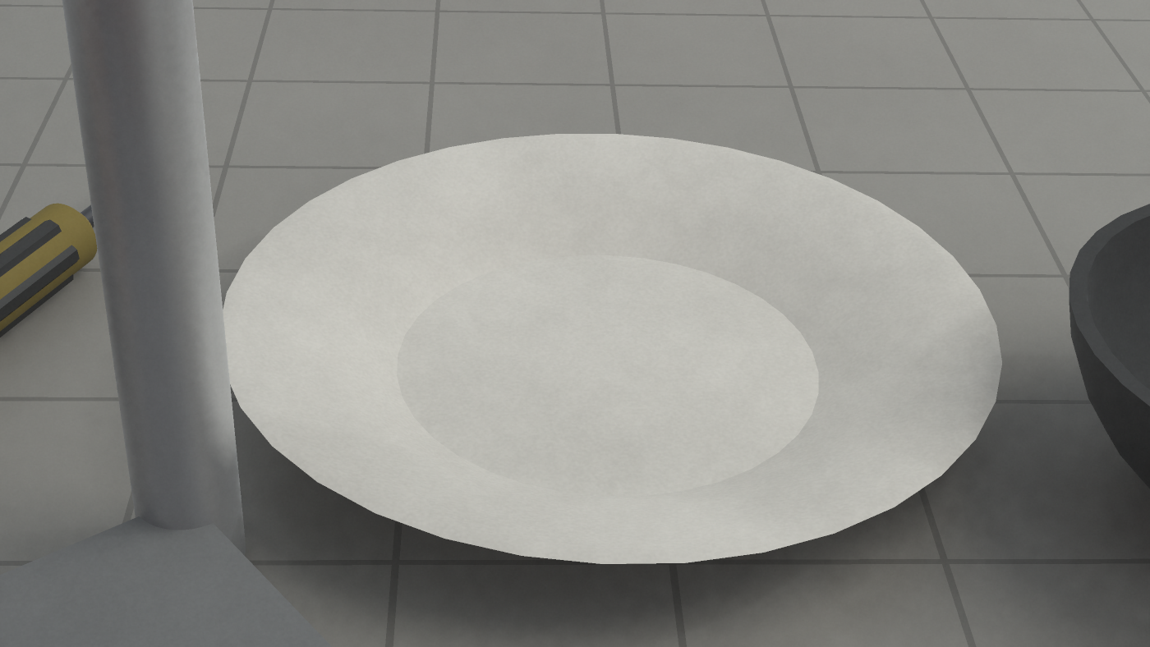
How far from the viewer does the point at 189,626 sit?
0.253 m

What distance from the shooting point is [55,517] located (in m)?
0.291

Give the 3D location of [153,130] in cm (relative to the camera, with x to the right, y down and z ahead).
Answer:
(-5.7, -2.6, 23.4)

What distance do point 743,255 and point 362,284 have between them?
0.079 meters

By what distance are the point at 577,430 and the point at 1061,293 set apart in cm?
11.6

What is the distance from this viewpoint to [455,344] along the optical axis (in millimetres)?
331

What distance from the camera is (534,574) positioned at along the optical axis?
28.3 cm

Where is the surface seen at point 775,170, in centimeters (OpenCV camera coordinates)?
(4.3, -3.3, 36.9)

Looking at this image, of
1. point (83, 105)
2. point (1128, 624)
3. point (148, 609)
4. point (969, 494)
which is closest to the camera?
point (83, 105)

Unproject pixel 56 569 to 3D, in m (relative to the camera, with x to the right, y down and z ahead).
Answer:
(-0.079, 0.037, 0.263)

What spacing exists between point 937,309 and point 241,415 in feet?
0.431

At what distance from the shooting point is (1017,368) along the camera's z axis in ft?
1.105

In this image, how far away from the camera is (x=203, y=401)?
0.261m

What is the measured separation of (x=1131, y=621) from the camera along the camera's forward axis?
0.910 feet

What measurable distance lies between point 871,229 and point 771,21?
140 mm

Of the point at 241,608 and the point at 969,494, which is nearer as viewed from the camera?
the point at 241,608

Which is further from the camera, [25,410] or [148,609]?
[25,410]

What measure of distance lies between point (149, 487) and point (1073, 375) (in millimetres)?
177

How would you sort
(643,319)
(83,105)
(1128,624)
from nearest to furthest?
(83,105) < (1128,624) < (643,319)

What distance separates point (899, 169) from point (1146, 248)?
0.094 m

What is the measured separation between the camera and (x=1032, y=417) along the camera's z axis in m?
0.323

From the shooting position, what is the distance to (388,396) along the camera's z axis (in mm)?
313

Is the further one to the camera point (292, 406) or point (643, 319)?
point (643, 319)
